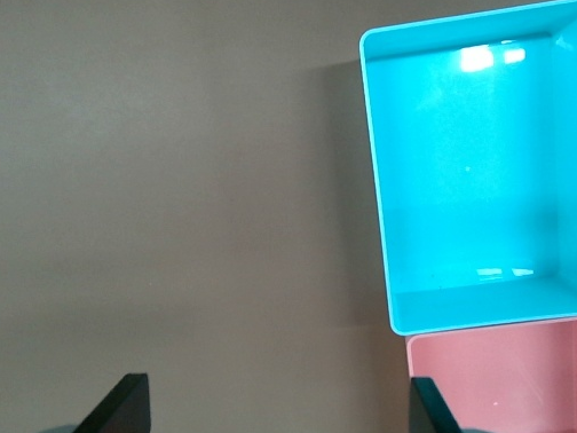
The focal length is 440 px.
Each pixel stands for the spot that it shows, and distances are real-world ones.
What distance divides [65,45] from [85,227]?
227 mm

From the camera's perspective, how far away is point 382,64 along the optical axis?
0.520 metres

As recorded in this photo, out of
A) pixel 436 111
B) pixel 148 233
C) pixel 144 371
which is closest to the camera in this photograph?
pixel 436 111

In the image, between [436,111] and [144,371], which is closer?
[436,111]

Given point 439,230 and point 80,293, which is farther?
point 80,293

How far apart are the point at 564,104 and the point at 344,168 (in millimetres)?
262

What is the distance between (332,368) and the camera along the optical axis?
597mm

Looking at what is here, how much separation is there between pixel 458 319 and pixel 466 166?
0.184 metres

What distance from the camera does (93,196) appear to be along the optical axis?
587 millimetres

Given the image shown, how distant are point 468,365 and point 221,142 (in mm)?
437

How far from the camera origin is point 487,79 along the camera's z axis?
51.1cm

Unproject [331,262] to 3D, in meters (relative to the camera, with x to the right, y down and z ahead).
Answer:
(0.056, 0.060, 0.571)

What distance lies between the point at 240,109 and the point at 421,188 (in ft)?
0.797

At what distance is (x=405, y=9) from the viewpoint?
0.507m

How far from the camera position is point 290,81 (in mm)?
535

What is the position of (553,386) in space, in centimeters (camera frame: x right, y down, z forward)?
(35.7, 22.9, 56.9)

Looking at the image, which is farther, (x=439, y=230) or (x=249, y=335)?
(x=249, y=335)

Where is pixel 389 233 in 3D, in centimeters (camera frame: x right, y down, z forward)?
(12.9, 2.1, 55.7)

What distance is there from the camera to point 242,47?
534mm

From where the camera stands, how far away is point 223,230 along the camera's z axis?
0.577 m

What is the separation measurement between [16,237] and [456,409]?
639mm

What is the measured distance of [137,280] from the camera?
602mm

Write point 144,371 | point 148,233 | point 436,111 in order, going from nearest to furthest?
1. point 436,111
2. point 148,233
3. point 144,371
